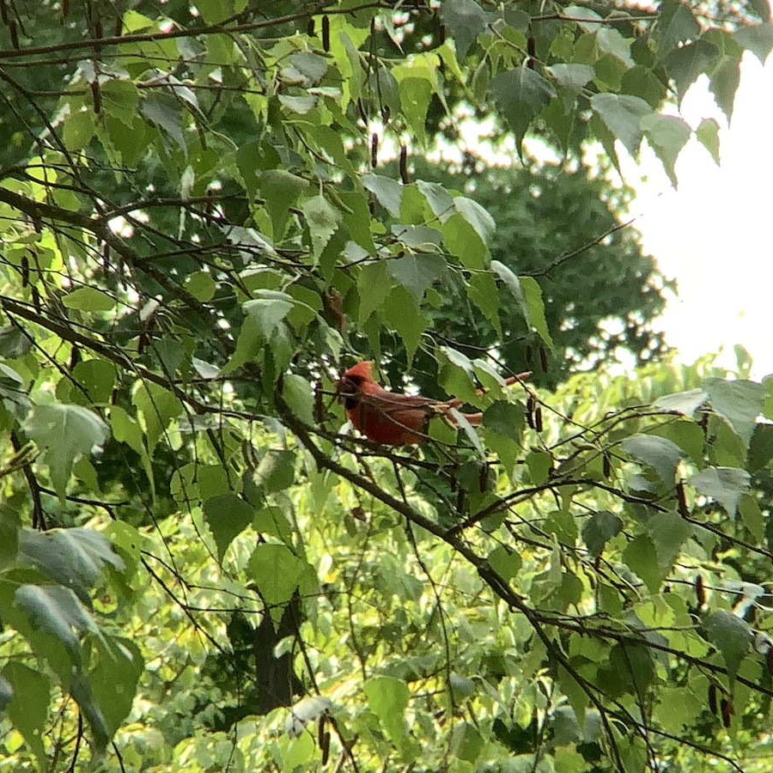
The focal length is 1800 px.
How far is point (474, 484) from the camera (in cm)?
162.3
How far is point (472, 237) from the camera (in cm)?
145.0
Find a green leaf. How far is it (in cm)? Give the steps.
Pixel: (69, 556)
Edges: (18, 543), (123, 568)
Size in the image = sqrt((123 - 18)^2 + (568 - 543)^2) = 108 px
True size ≈ 7.0 cm
Depth = focal length * true size / size in the image = 1800 * 7.0 / 108 = 116.7 cm
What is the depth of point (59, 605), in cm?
108.0
